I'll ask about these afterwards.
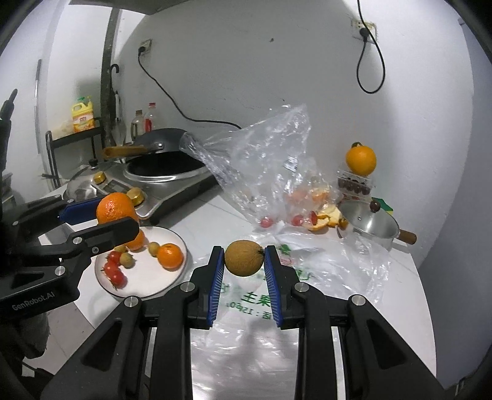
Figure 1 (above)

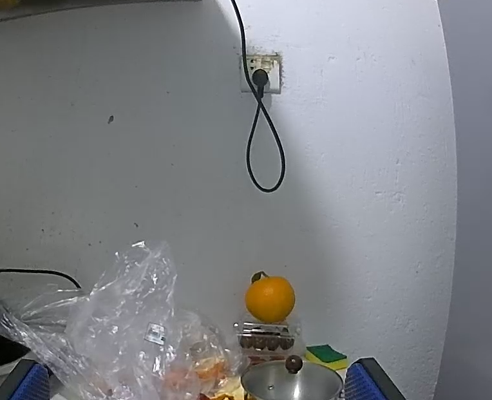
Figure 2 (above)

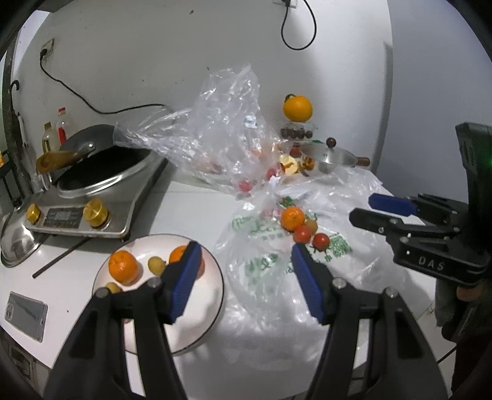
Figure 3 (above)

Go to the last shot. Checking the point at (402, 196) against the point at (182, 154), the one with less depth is the point at (182, 154).
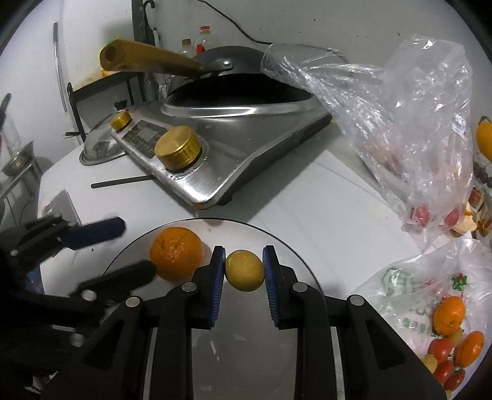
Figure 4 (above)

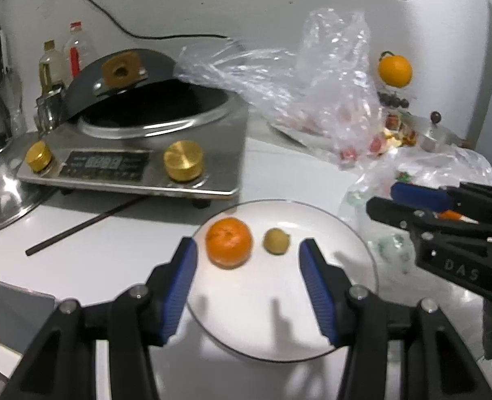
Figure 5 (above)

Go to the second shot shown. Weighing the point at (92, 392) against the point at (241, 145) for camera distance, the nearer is the point at (92, 392).
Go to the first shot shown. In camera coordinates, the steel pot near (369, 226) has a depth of 362 mm.
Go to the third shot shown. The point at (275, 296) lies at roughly 210 mm from the camera.
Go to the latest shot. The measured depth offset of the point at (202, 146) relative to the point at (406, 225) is 142 mm.
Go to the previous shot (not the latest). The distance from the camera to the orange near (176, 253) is 124 mm.
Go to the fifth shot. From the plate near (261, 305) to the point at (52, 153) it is 327 mm.
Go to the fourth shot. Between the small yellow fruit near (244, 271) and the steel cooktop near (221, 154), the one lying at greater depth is the steel cooktop.
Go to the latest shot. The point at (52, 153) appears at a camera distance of 265 mm.
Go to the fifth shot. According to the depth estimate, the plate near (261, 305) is 205 mm from the camera.
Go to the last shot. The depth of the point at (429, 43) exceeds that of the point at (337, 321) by 448 mm.
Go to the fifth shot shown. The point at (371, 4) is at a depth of 466 mm.
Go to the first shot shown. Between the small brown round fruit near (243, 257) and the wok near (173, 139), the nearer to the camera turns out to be the small brown round fruit.
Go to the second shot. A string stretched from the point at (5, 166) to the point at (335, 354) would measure 887 mm.
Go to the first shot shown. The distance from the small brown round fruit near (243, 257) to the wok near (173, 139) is 547 mm.
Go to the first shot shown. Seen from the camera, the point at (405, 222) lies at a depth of 561 mm.
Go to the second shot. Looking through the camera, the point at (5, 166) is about 825 mm away.
